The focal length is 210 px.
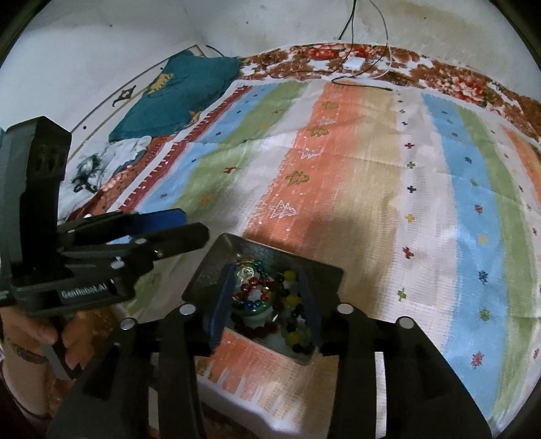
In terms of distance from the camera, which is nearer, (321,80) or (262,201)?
(262,201)

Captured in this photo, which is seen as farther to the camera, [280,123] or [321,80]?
[321,80]

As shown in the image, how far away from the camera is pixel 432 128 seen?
33.1cm

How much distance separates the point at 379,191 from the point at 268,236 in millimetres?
181

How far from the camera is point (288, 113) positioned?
0.477m

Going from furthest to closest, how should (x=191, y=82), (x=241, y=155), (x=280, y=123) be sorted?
(x=191, y=82), (x=280, y=123), (x=241, y=155)

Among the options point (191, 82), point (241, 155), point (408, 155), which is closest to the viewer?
point (408, 155)

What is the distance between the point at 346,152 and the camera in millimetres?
348

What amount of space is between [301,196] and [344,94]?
39.3cm

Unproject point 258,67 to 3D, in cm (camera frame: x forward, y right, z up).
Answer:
(75.4, -4.9, 69.6)

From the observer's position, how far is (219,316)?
0.263 feet

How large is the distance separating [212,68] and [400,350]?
1032mm

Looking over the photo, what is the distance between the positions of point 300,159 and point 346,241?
7.25 inches

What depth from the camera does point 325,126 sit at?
16.20 inches

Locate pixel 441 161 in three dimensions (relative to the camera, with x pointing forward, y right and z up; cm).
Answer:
(27.6, 31.7, 11.1)

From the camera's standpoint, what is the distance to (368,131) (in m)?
0.368

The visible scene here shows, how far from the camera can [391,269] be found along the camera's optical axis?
21.3 cm

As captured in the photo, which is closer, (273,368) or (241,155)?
(273,368)

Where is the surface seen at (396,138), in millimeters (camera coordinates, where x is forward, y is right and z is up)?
(337, 253, 165)

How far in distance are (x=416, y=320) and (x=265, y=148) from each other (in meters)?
0.392

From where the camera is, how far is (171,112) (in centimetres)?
58.5

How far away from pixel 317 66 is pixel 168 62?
755 millimetres

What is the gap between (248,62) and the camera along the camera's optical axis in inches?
31.97
